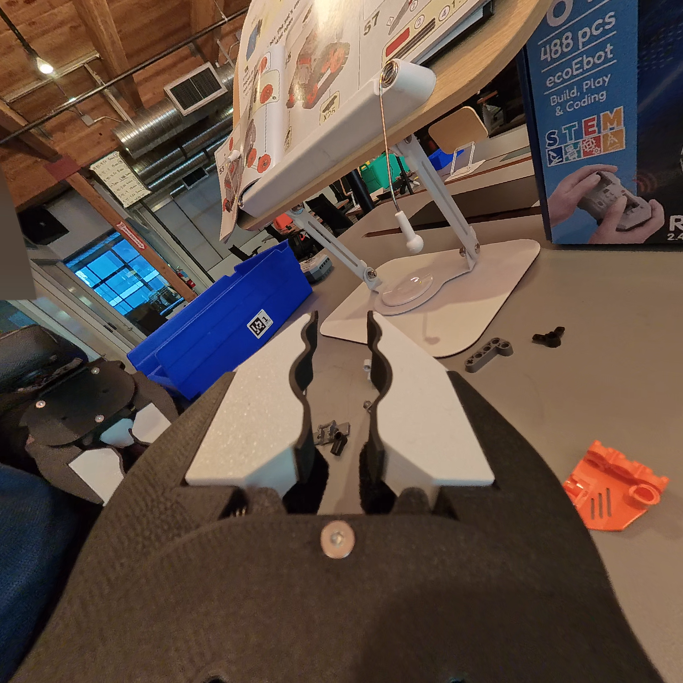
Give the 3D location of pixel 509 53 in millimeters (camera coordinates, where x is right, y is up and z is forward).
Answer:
(80, 137, 136)

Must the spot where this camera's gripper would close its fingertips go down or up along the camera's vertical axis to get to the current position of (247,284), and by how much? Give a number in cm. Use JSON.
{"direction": "up", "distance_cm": 7.2}

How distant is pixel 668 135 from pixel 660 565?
0.703 feet

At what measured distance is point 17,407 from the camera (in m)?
0.290

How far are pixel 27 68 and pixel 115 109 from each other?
81.3 cm

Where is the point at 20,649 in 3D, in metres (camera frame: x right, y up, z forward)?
(-0.229, -0.219, 0.204)

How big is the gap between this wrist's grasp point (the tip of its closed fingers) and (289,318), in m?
0.363

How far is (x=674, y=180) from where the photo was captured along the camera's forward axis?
0.168 meters

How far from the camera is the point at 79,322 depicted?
3.883 meters

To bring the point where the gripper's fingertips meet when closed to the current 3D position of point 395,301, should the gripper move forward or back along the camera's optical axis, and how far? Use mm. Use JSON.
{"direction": "forward", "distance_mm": 166}

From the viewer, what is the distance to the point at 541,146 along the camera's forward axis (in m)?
0.215

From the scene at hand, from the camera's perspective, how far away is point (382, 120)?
0.534ft

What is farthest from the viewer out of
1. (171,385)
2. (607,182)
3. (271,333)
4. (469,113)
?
(469,113)

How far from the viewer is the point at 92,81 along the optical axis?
10.826 ft

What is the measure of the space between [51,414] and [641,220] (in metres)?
0.450

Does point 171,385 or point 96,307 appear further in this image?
point 96,307

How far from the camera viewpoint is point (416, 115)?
16.7cm

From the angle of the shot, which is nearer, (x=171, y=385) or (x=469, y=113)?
(x=171, y=385)

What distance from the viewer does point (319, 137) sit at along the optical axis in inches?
7.72

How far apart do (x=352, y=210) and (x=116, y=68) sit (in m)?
2.874

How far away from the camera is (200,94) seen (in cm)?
350.8

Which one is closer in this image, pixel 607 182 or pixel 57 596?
pixel 607 182

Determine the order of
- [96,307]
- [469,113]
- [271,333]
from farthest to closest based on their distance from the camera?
[96,307], [469,113], [271,333]

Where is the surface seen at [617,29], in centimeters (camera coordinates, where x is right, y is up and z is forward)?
(14.6, 16.5, 15.2)

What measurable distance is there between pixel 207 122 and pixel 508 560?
20.050 feet

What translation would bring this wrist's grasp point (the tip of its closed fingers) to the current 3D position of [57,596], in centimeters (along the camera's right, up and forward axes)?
(-23.8, -22.8, 8.7)

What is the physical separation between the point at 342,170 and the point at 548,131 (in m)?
0.150
